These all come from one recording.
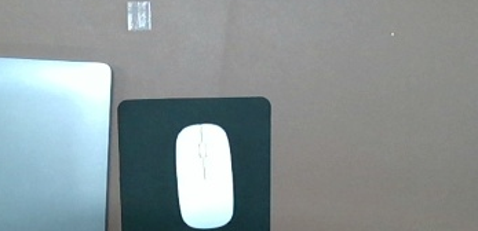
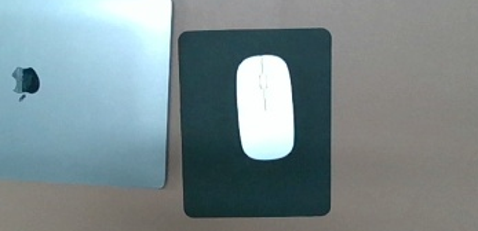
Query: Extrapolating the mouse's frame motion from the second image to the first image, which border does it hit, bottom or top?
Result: bottom
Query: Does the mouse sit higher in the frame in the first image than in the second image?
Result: no
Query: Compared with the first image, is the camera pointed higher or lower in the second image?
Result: lower
